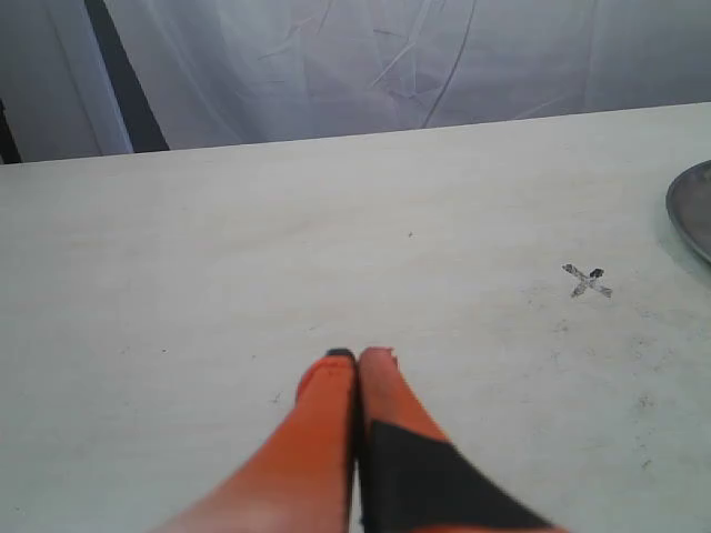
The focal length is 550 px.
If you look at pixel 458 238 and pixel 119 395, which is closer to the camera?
pixel 119 395

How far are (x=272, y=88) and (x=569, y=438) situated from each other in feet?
2.081

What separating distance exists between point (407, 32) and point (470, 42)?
0.089 metres

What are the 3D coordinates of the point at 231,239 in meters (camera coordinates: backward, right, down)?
(-0.504, -0.112, -0.002)

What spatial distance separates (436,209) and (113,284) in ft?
0.960

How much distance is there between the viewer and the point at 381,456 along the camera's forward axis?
7.6 cm

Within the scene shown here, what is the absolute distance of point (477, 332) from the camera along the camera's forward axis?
14.95 inches

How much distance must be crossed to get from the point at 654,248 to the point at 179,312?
381 millimetres

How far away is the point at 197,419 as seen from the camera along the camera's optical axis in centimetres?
33.6

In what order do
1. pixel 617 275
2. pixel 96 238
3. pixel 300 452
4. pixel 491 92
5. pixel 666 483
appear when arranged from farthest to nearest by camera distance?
pixel 491 92 > pixel 96 238 > pixel 617 275 > pixel 666 483 > pixel 300 452

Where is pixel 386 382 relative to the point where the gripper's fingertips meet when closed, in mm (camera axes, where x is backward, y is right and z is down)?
(21, 4, -7)

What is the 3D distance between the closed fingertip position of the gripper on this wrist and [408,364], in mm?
247

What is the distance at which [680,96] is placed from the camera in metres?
0.805

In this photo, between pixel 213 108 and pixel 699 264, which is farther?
pixel 213 108

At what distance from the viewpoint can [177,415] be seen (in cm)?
33.9

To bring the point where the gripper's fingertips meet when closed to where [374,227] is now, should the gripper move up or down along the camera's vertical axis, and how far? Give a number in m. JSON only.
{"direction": "up", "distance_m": 0.046}

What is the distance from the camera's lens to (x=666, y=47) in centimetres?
76.3

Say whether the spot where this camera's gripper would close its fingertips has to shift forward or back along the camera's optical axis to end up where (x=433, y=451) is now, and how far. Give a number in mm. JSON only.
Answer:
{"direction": "back", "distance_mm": 42}

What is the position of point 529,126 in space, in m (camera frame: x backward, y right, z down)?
(-0.667, 0.213, -0.141)

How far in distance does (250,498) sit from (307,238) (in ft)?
1.420

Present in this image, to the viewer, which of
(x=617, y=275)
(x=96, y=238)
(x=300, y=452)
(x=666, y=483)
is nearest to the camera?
(x=300, y=452)

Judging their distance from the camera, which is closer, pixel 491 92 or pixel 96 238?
pixel 96 238

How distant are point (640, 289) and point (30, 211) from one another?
575 mm

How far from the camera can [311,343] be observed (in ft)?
1.255

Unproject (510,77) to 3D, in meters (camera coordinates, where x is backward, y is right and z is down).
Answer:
(-0.785, 0.224, -0.235)

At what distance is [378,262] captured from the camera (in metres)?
0.457

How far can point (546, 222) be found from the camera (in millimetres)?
488
